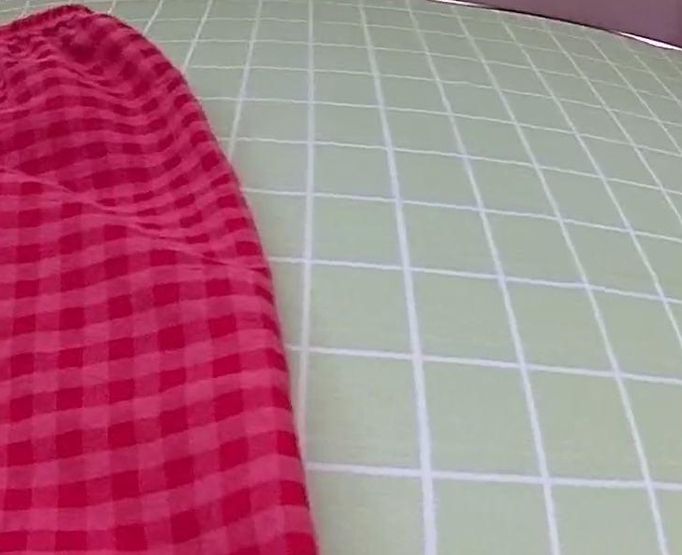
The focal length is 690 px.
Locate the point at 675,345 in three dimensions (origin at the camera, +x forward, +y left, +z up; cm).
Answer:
(25.3, -13.5, -2.1)

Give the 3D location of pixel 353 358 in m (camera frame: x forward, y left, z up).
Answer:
(0.228, -0.004, -0.027)

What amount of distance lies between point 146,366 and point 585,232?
0.669 feet

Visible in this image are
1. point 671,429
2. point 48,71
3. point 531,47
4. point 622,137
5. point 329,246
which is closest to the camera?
point 671,429

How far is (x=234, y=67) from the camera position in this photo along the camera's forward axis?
0.40 metres

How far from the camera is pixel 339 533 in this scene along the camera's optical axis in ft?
0.58

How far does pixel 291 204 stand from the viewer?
11.56 inches

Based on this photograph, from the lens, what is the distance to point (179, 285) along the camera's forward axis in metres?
0.23

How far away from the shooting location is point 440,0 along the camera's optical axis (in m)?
0.55

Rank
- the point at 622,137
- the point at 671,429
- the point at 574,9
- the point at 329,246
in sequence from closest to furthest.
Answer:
1. the point at 671,429
2. the point at 329,246
3. the point at 622,137
4. the point at 574,9

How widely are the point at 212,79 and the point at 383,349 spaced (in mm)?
224

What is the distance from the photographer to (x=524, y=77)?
436mm

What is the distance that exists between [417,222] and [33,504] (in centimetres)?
18.9

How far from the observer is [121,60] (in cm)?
33.5

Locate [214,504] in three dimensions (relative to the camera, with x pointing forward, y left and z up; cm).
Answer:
(16.9, 3.2, -5.8)

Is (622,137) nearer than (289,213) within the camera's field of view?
No

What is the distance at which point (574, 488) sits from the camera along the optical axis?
0.20 meters

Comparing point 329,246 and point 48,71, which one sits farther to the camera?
point 48,71

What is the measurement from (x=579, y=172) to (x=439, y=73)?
4.72 inches

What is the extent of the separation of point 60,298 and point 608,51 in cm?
46.7

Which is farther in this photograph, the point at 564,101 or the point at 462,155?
the point at 564,101

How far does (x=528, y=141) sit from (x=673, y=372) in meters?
0.16

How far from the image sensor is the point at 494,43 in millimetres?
478
